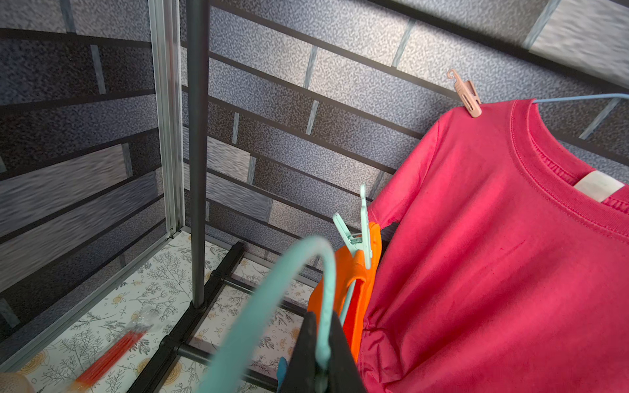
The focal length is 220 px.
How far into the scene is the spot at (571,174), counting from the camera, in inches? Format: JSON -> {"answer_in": 9.9}
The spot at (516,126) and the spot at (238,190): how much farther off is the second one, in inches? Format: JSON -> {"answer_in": 12.5}
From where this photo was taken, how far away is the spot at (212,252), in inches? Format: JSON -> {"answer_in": 25.0}
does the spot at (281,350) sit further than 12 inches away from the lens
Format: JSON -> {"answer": true}
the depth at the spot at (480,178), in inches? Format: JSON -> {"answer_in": 12.8}
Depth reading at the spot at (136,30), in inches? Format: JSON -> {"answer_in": 16.0}
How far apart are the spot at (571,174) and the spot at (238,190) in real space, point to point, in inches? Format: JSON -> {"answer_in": 24.3}
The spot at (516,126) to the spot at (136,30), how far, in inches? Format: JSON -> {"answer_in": 25.1}
